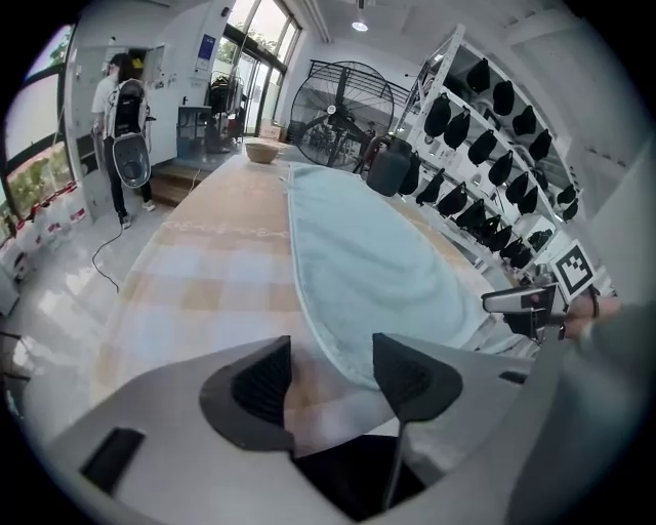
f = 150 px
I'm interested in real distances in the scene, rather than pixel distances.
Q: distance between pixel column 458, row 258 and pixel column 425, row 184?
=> 782 millimeters.
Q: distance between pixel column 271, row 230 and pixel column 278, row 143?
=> 5266 millimeters.
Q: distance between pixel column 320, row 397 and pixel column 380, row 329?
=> 80 millimeters.
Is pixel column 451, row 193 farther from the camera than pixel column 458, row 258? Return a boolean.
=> True
